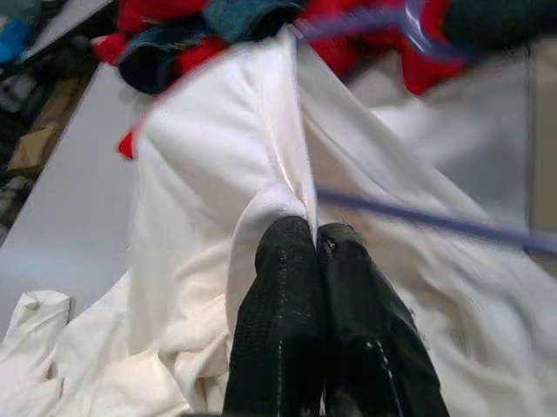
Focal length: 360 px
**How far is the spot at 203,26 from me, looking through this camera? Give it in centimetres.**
approximately 32.2 centimetres

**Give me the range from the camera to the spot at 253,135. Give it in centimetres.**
approximately 12.9 centimetres

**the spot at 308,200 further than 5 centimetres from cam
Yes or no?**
yes

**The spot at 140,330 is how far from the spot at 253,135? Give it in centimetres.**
approximately 19.0 centimetres

